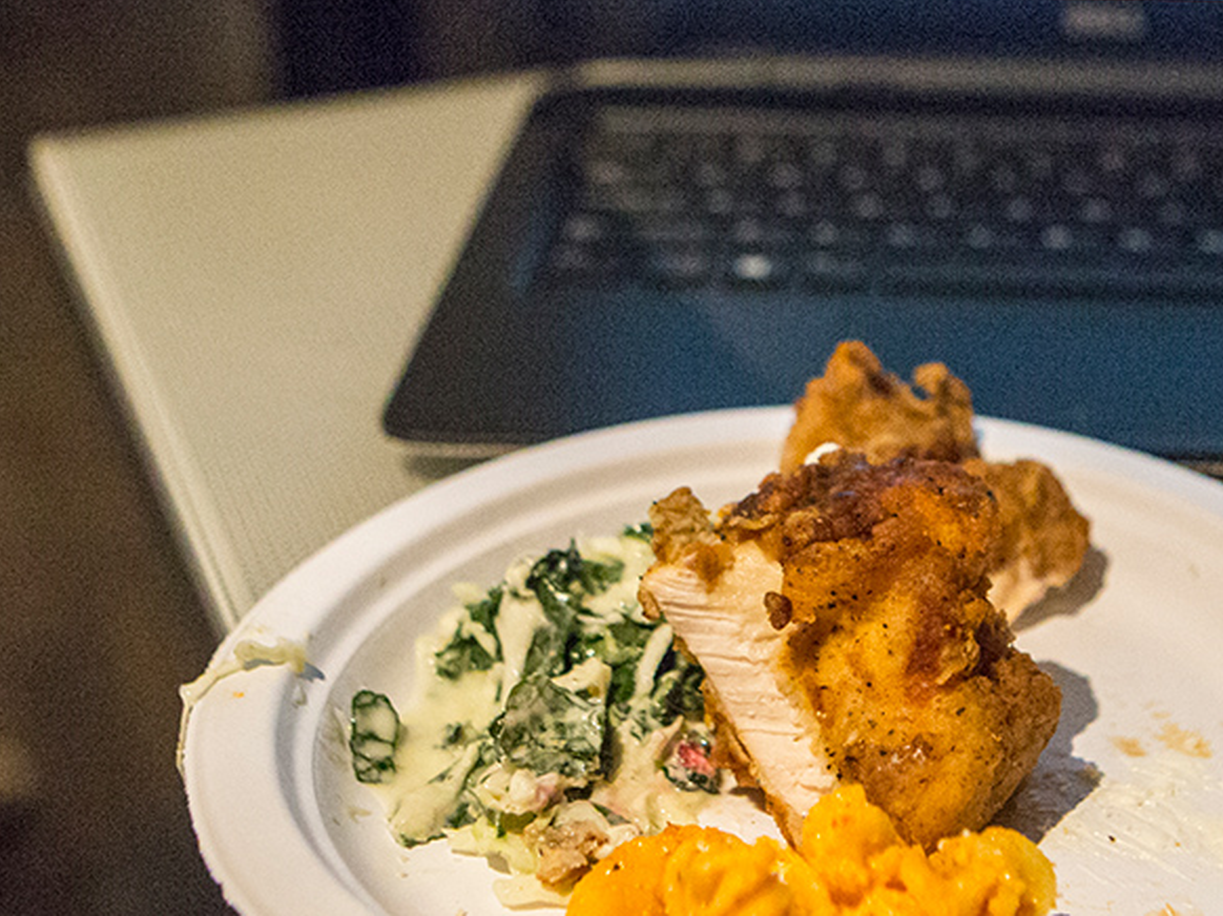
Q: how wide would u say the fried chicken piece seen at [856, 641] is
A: 6.9 centimetres
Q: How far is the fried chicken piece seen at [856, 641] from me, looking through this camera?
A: 41.2 centimetres
